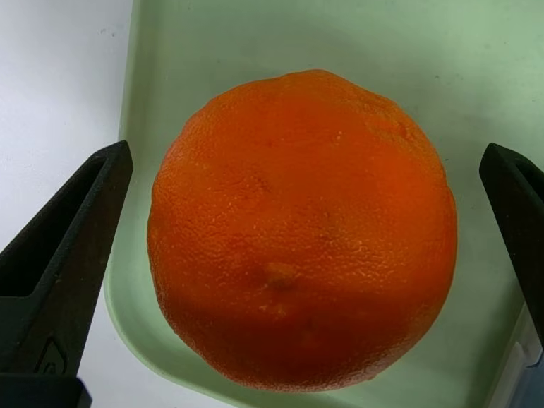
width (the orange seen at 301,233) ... 6 cm
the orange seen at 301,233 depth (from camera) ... 8 cm
